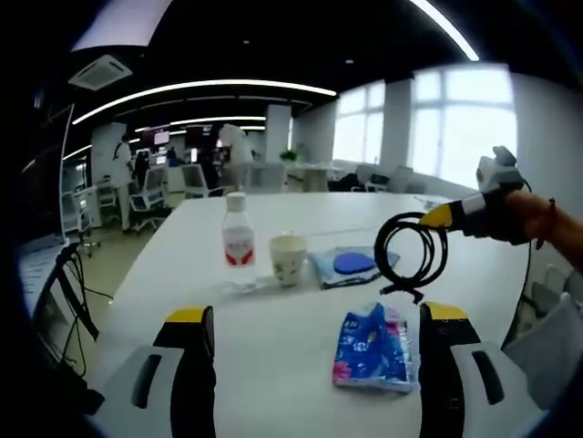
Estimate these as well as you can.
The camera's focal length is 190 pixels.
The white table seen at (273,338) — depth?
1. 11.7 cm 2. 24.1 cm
2
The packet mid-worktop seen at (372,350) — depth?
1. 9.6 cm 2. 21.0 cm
2
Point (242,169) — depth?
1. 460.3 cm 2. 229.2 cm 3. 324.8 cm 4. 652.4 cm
2
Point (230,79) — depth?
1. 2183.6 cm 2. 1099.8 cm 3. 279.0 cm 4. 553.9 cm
3
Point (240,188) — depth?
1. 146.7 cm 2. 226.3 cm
2
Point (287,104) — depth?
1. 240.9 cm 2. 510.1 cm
2
